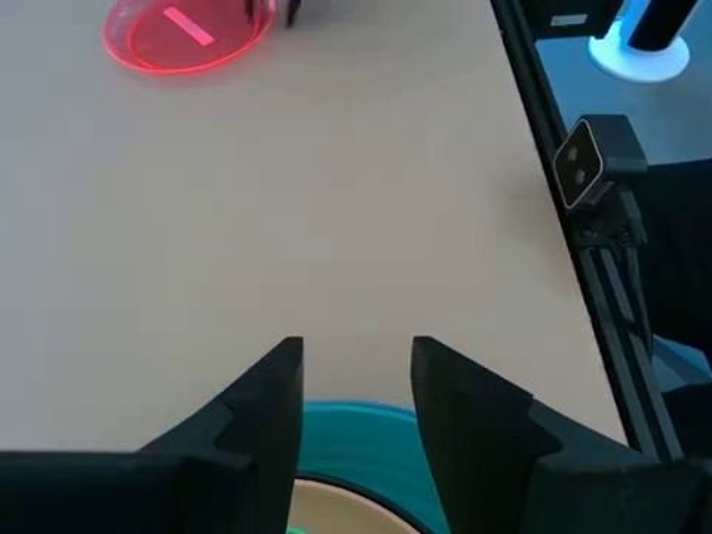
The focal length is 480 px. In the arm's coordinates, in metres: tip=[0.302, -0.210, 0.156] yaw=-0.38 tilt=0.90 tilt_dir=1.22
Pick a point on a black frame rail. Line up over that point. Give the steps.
Black frame rail: pixel (614, 319)
Spot straight below the gripper: (344, 472)
Gap right in the picture ~ 0.166 m
Gap up in the picture ~ 0.085 m
Picture right, in the arm's axes = (cos(yaw), sin(yaw)) = (cos(-0.38), sin(-0.38)) = (0.929, -0.371)
Picture up, in the arm's axes = (-sin(yaw), cos(yaw)) = (0.371, 0.929)
Move = gap right * picture right + gap up * picture up = 0.166 * (0.929, -0.371) + 0.085 * (0.371, 0.929) = (0.186, 0.017) m
New position = tip + move = (0.302, -0.210) + (0.186, 0.017) = (0.488, -0.193) m
Length of the move = sqrt(0.186**2 + 0.017**2) = 0.187 m
Lined up before the move (within 0.02 m)? 0.187 >= 0.02, so no
